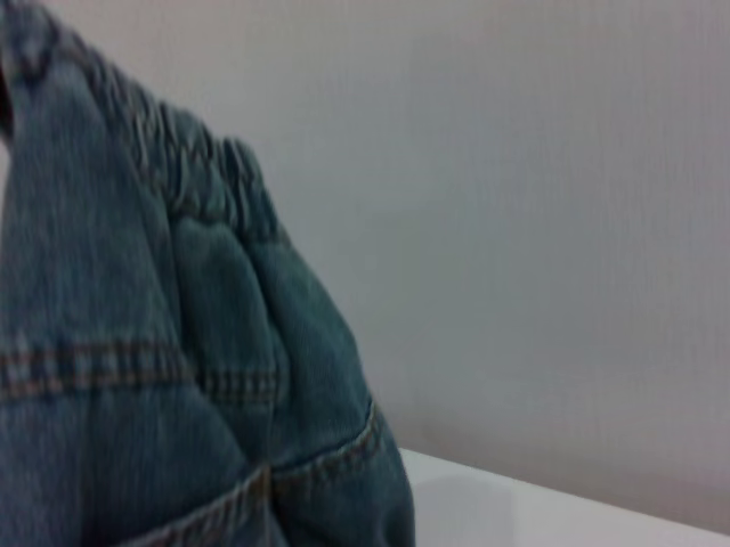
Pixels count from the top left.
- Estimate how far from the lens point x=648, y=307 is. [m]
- That's 0.316 m.
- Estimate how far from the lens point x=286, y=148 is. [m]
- That's 0.410 m.
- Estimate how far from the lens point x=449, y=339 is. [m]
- That's 0.395 m.
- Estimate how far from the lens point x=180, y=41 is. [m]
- That's 0.427 m.
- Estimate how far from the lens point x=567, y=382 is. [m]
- That's 0.359 m.
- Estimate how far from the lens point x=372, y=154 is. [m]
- That's 0.373 m.
